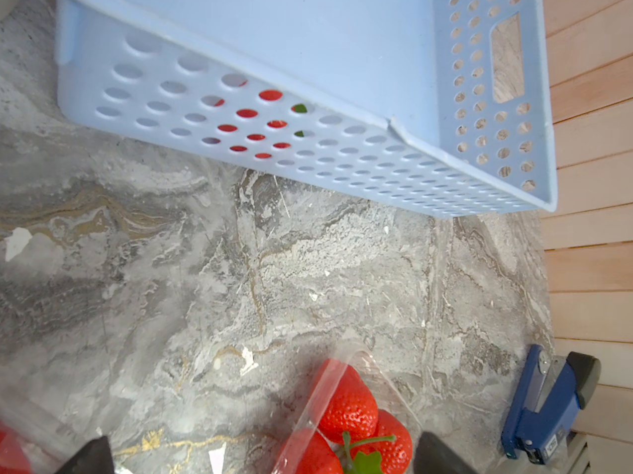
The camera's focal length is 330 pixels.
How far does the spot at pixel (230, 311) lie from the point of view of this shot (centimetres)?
about 17.1 centimetres

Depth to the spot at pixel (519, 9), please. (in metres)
about 0.304 metres

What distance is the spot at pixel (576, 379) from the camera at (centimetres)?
about 41.1 centimetres

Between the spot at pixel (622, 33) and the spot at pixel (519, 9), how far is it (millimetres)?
about 363 millimetres

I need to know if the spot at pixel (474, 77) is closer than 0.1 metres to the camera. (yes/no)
no

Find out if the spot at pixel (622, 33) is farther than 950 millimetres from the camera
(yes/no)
no

